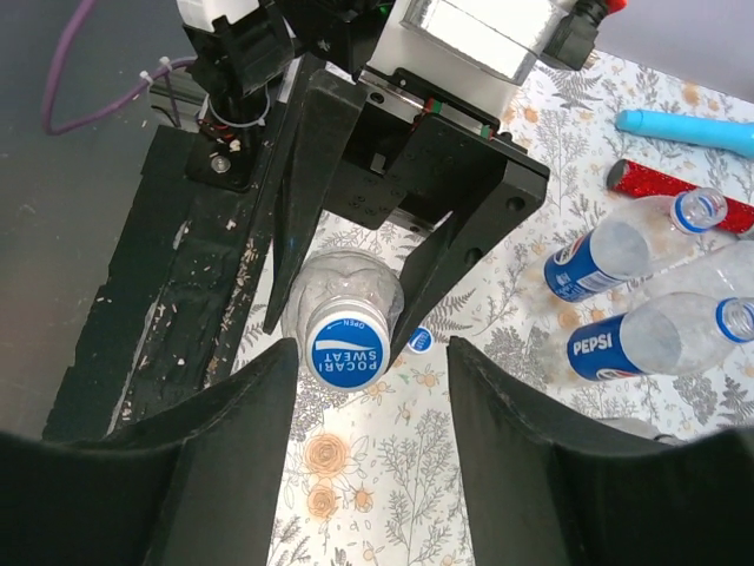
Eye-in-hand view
For the bottle cap at pixel (346, 356), the width is 1.1 inches.
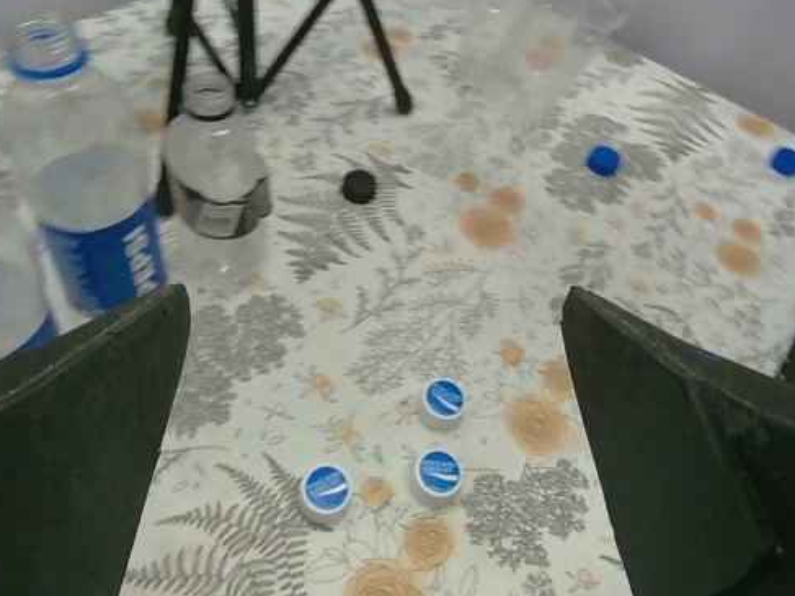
For the white bottle cap at pixel (324, 500), the width is 1.1 inches.
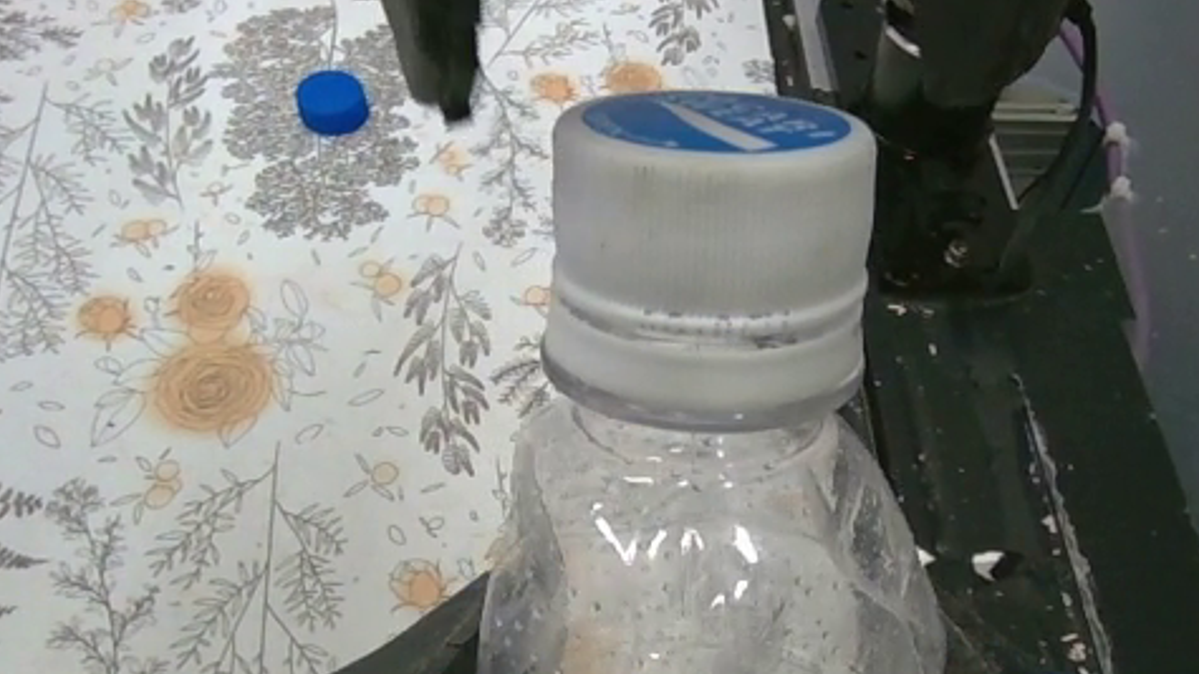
For the small blue cap at pixel (329, 97), the width is 1.2 inches.
